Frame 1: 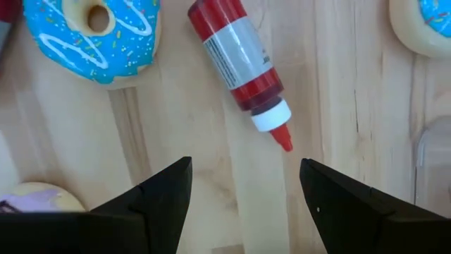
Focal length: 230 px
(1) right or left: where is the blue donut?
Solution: left
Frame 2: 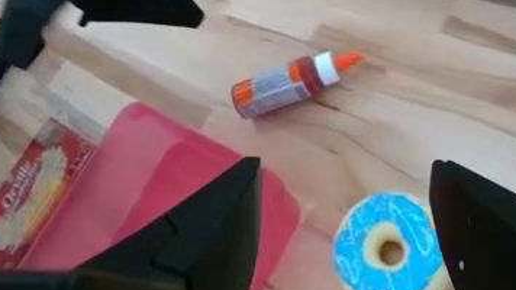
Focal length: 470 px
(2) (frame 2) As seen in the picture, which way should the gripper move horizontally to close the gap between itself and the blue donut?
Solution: right
